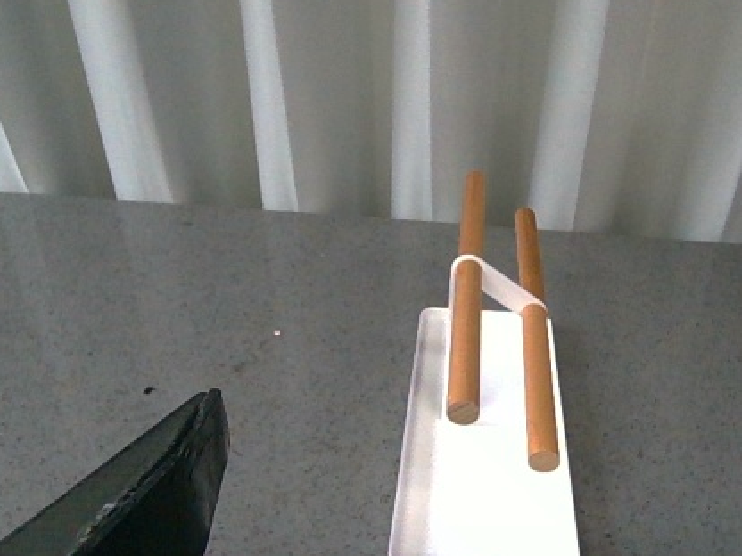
(1) you're the gripper. is the white tray located at column 477, row 519 less than 20 inches from your fingertips? Return a boolean.
Solution: True
